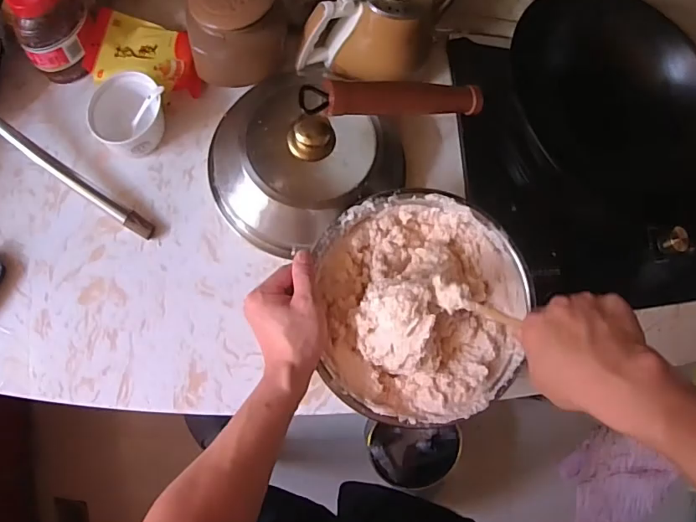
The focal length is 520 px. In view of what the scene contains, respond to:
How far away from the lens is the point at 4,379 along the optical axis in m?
0.54

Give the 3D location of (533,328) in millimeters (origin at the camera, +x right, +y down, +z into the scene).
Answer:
(133, 52, 357)

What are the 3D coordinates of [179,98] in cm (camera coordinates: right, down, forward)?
(-21.7, -19.9, 60.5)

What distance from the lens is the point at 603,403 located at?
0.30 m

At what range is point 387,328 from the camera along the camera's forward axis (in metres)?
0.47

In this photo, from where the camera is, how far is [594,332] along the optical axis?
0.32 m

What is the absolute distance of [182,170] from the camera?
0.59 metres

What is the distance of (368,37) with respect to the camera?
560mm

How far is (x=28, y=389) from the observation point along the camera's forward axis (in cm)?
53.8

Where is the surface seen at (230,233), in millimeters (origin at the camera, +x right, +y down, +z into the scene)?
(-136, -30, 587)

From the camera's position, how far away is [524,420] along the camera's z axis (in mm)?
1184

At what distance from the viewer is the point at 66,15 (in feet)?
1.68
